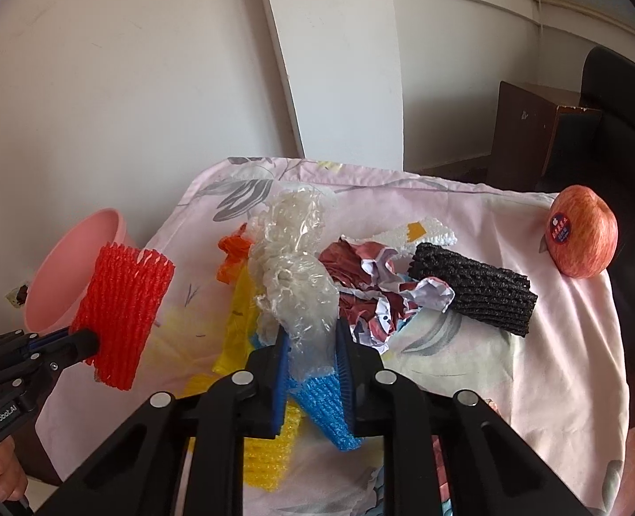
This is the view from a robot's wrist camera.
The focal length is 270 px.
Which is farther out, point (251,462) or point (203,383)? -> point (203,383)
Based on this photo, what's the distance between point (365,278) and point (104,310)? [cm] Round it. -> 17
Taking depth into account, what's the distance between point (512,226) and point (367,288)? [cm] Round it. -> 17
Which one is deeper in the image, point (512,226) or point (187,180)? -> point (187,180)
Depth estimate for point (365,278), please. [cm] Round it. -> 17
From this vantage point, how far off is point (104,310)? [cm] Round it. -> 13
